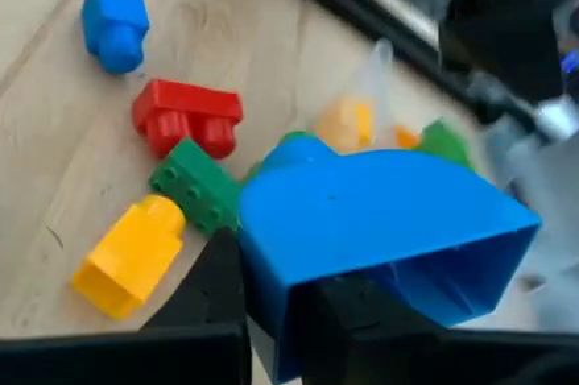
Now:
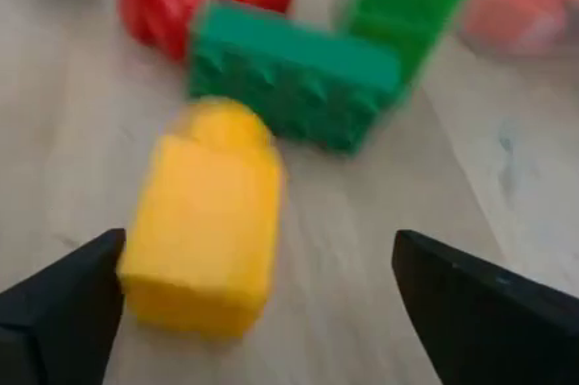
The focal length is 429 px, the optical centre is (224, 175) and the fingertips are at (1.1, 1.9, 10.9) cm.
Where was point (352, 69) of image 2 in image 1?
[239, 209]
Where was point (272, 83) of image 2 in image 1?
[197, 197]
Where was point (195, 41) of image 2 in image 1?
[168, 159]
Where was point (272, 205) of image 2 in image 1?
[169, 260]
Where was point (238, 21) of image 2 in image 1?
[195, 159]
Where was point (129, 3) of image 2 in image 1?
[142, 110]
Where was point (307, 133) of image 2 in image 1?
[204, 228]
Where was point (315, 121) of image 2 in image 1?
[210, 224]
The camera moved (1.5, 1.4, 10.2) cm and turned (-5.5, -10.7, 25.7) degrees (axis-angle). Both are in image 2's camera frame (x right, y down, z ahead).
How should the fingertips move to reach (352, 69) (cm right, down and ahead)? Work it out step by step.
In image 1: (239, 209)
Lens distortion: small
Corrected for the turn = (239, 209) rotated by (5.5, 10.7, -25.7) degrees = (322, 141)
Disparity in y = 141 - 69 = 72 px
Pixels from centre = 141 - 175 = -34 px
Depth = (focal length · move down - pixels from centre · move ahead) / disparity = (429 · 1.4 - (-34) · 10.2) / 72 = (600.6 - (-346.8)) / 72 = 947.4 / 72 = 13.2 cm
Right of the camera = (x - centre x) · depth / focal length = (352 - 224) · 13.2 / 429 = 3.9 cm
Down from the camera = (y - centre y) · depth / focal length = (69 - 175) · 13.2 / 429 = -3.3 cm
Offset = (right, down, depth) - fingertips = (3.9, -3.3, 13.2) - (1.1, 1.9, 10.9) = (2.8, -5.2, 2.3) cm
Is that point where the fingertips would close? no
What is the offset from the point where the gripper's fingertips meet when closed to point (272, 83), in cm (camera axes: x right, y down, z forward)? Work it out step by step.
In image 1: (197, 197)
Lens distortion: small
Corrected for the turn = (197, 197) rotated by (5.5, 10.7, -25.7) degrees = (278, 149)
Disparity in y = 149 - 83 = 66 px
Pixels from centre = 149 - 175 = -26 px
Depth = (focal length · move down - pixels from centre · move ahead) / disparity = (429 · 1.4 - (-26) · 10.2) / 66 = (600.6 - (-265.2)) / 66 = 865.8 / 66 = 13.1 cm
Right of the camera = (x - centre x) · depth / focal length = (272 - 224) · 13.1 / 429 = 1.5 cm
Down from the camera = (y - centre y) · depth / focal length = (83 - 175) · 13.1 / 429 = -2.8 cm
Offset = (right, down, depth) - fingertips = (1.5, -2.8, 13.1) - (1.1, 1.9, 10.9) = (0.4, -4.7, 2.2) cm
Is that point where the fingertips would close? no
